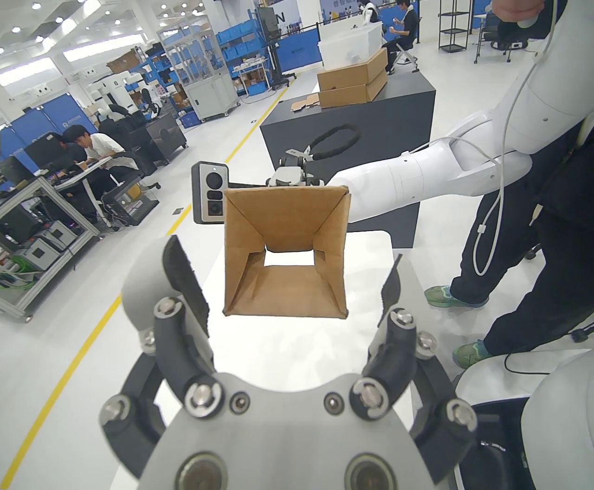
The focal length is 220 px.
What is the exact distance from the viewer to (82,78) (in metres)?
4.490

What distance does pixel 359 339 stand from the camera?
19.53 inches

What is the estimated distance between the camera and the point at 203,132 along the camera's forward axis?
16.393ft

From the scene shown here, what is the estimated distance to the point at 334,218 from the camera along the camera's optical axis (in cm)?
14.0

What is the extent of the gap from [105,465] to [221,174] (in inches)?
65.52

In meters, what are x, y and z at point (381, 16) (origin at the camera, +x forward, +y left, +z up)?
(3.939, -1.781, 4.476)

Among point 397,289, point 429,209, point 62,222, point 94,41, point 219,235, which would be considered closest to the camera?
point 397,289

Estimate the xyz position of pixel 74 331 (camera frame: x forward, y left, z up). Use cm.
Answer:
(171.7, 178.1, -68.7)

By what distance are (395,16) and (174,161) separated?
494.2 cm

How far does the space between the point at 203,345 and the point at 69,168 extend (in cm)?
345.2

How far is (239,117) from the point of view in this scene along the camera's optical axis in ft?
16.125

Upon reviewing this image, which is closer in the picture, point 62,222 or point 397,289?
point 397,289

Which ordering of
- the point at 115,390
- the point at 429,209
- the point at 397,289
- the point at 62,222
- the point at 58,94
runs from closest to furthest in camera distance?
the point at 397,289, the point at 115,390, the point at 429,209, the point at 62,222, the point at 58,94

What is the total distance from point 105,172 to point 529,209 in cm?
361.9

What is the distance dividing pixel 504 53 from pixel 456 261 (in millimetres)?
5154

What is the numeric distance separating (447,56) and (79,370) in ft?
23.352

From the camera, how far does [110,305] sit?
5.912ft

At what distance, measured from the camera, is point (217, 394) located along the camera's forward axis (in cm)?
5.8

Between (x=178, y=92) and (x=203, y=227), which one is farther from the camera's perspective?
(x=178, y=92)

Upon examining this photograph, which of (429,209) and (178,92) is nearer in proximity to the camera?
(429,209)

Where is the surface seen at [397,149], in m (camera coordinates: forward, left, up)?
(0.972, -0.483, 0.441)

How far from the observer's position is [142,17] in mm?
4969

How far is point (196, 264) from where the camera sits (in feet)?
6.175
